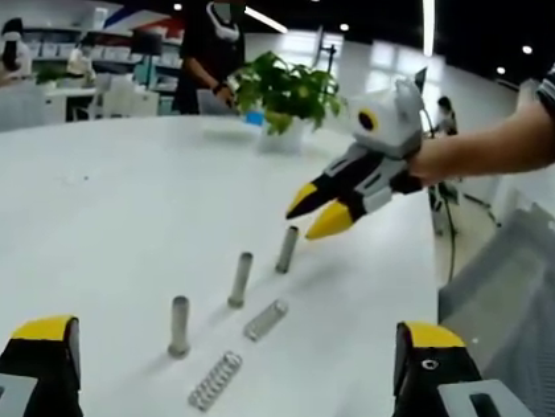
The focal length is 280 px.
Relative to the camera, the pins at (179, 326) sits at a depth of 17.3 cm.
Out of the point at (431, 158) and the point at (172, 74), the one further from the camera is the point at (172, 74).
From where the picture was taken, the point at (32, 331) is about 6.5 cm away.
When the point at (432, 302) and the point at (352, 58) are compared by camera distance, the farther is the point at (352, 58).
Comparing the point at (455, 85) and the point at (432, 346), the more distant object is the point at (455, 85).
